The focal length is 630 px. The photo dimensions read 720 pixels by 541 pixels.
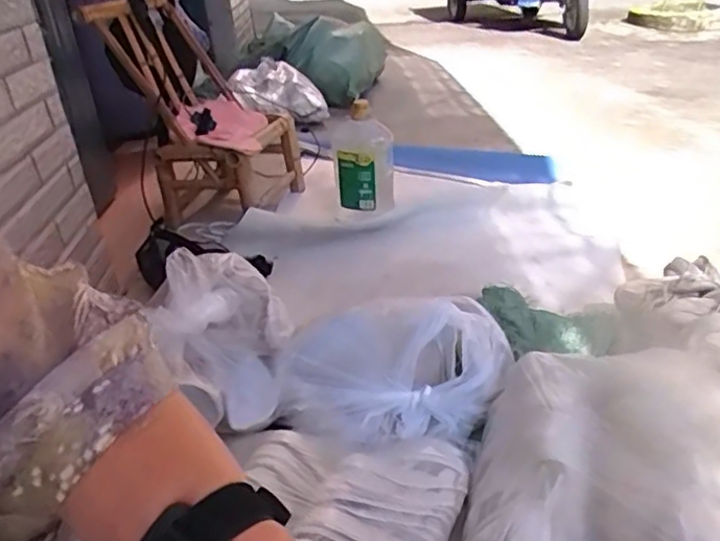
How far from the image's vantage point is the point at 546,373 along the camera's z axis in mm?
873

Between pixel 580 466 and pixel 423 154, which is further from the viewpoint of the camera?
pixel 423 154

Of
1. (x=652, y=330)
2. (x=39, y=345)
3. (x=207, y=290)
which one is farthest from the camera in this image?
(x=652, y=330)

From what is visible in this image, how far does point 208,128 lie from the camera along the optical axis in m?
1.821

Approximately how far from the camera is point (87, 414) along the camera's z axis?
27.3 cm

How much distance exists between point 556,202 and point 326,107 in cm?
123.4

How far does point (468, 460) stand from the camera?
2.895 ft

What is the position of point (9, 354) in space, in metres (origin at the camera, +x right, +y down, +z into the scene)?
(-0.140, 0.033, 0.260)

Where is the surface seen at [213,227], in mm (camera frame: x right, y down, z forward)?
(-407, -120, 1789)

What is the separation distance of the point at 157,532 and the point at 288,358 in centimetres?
68.8

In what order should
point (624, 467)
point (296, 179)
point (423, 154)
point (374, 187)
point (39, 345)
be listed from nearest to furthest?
point (39, 345)
point (624, 467)
point (374, 187)
point (296, 179)
point (423, 154)

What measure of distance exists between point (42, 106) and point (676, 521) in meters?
1.255

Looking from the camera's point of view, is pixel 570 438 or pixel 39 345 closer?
pixel 39 345

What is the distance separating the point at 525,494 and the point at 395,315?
0.946 feet

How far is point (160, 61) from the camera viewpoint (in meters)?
1.839

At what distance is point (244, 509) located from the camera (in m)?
0.276

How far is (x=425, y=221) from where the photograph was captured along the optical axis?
186.0cm

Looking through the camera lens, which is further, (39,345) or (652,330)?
(652,330)

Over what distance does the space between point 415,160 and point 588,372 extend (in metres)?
1.544

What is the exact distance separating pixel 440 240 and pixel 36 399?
4.950ft

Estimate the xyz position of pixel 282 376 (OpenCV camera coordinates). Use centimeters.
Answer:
(-11.4, 15.6, 94.2)

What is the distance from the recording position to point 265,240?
5.616 feet

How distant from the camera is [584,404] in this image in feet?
2.693
